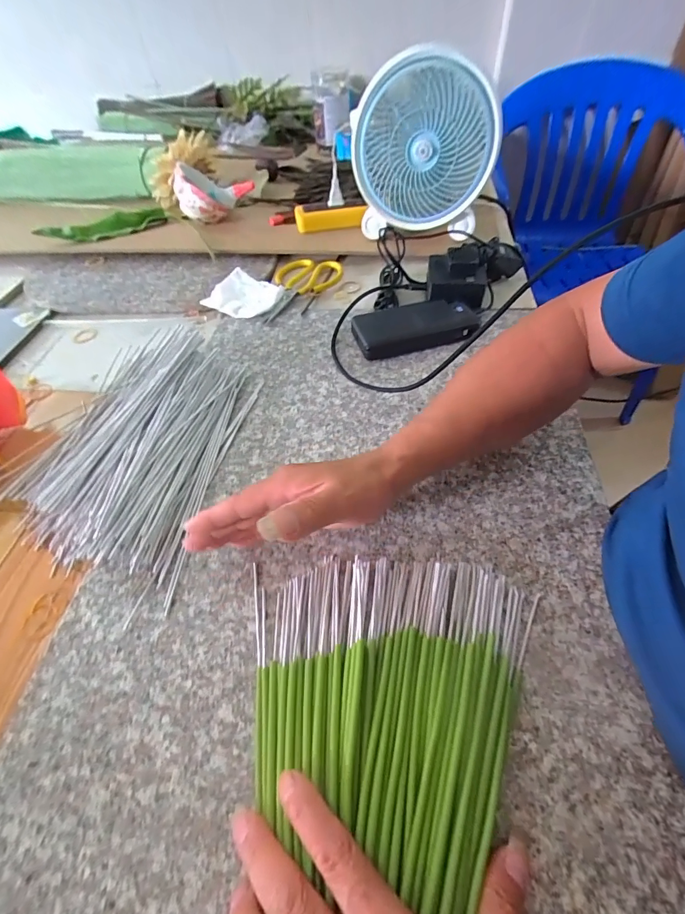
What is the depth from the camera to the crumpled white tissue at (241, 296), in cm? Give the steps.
Opposite edges: (200, 301), (283, 290)
Real span across the line of sight ≈ 12.9 cm
Span in the image = √((283 − 200)² + (301 − 290)²) = 84 px
Focal length ≈ 400 px
Distance from the camera = focal length × real span / span in the image = 400 × 12.9 / 84 = 61.4 cm
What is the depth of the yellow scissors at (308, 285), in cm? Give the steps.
Opposite edges: (265, 323), (341, 264)
Real span across the line of sight ≈ 15.0 cm
Span in the image = √((341 − 265)² + (323 − 264)²) = 96 px
Distance from the camera = focal length × real span / span in the image = 400 × 15.0 / 96 = 62.5 cm
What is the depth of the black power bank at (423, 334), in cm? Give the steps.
Opposite edges: (355, 340), (478, 315)
Real span across the line of sight ≈ 16.4 cm
Span in the image = √((478 − 355)² + (340 − 315)²) = 126 px
Distance from the camera = focal length × real span / span in the image = 400 × 16.4 / 126 = 52.1 cm
